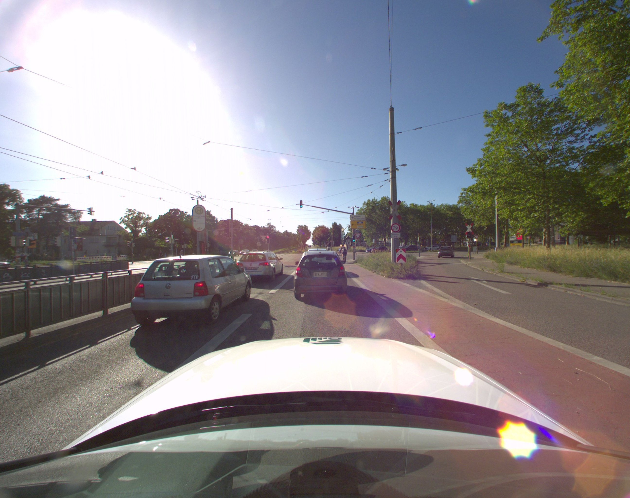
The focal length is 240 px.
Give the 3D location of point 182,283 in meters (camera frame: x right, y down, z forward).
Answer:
(-2.75, 0.71, 4.74)

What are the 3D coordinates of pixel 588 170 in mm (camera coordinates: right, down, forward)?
(21828, -6161, 19141)

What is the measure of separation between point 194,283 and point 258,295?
339cm

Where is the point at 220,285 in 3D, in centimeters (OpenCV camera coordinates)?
(-218, 82, 521)

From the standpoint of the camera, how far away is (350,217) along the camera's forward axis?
29579 mm

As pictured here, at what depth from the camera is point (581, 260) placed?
10712 mm

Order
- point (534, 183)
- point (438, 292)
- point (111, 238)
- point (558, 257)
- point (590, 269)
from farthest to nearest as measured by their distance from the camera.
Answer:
1. point (111, 238)
2. point (534, 183)
3. point (558, 257)
4. point (590, 269)
5. point (438, 292)

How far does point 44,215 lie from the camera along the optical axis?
190 feet

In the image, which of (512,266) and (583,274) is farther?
(512,266)

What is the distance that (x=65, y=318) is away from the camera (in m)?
4.66

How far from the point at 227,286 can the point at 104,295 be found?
2.91 meters

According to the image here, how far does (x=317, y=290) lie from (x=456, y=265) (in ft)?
55.2

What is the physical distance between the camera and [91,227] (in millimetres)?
76476

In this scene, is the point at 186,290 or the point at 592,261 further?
the point at 592,261

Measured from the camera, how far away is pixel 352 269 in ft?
57.8

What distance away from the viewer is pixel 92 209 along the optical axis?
27706 mm

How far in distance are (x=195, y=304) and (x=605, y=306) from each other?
9.92 meters

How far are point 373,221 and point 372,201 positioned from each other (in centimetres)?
772

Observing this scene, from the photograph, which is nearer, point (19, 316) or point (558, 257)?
point (19, 316)

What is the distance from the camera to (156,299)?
4.63 m

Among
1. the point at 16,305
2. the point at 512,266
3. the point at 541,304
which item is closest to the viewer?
the point at 16,305

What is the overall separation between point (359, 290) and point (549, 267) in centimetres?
1092

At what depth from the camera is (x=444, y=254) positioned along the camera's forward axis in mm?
31568
